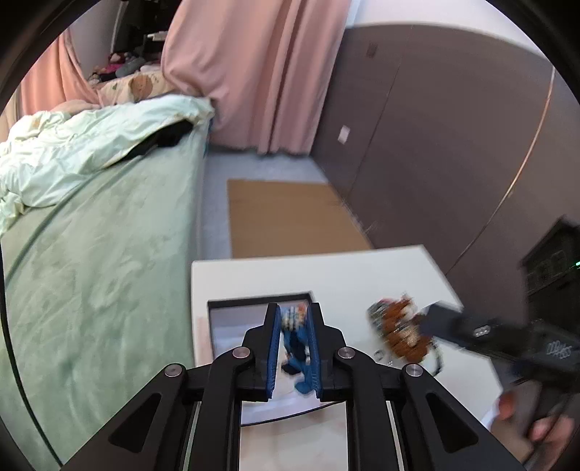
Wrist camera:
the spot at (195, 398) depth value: 65 mm
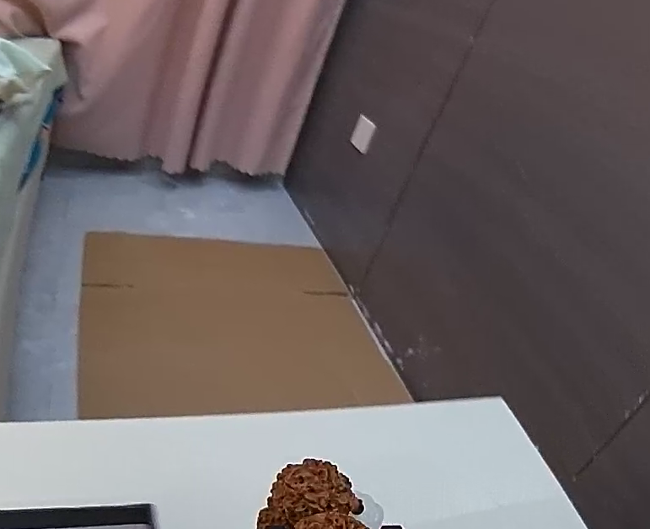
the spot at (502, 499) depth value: 329 mm
